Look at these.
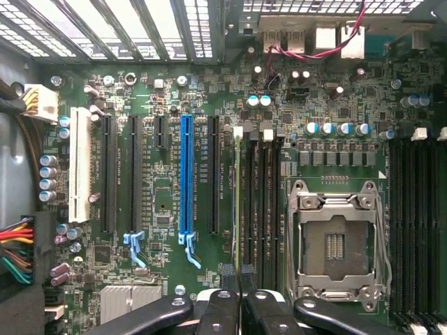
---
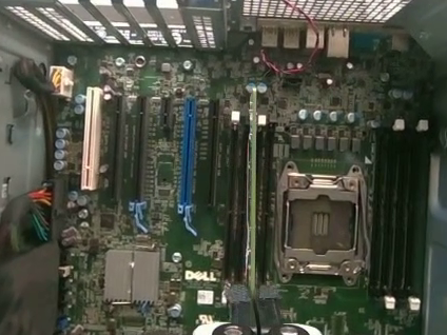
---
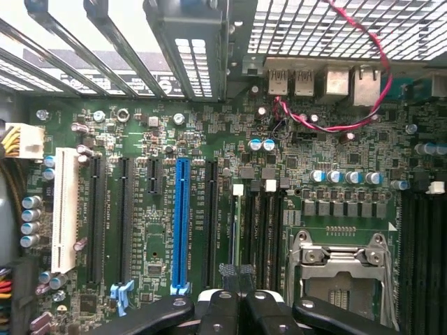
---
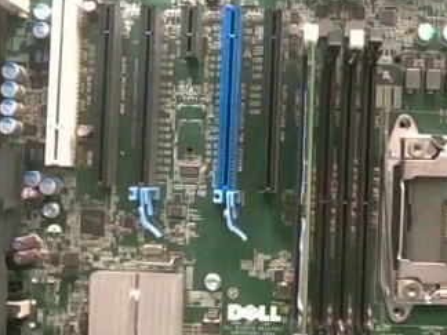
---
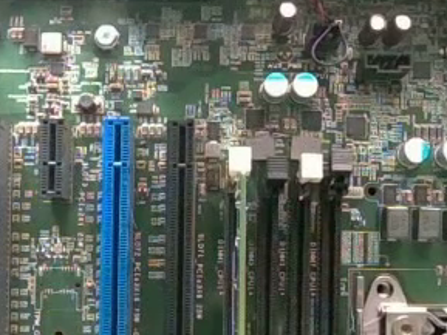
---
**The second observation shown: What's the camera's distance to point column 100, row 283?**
roughly 363 mm

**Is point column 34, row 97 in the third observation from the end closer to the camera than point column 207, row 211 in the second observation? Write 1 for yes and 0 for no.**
1

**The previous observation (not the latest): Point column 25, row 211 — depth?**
roughly 288 mm

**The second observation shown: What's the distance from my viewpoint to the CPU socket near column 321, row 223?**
roughly 355 mm

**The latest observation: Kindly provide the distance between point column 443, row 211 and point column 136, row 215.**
roughly 101 mm

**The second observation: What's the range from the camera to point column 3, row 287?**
roughly 260 mm

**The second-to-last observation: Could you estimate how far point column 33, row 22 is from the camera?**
roughly 292 mm

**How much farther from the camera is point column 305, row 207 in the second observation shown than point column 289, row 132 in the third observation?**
151 mm

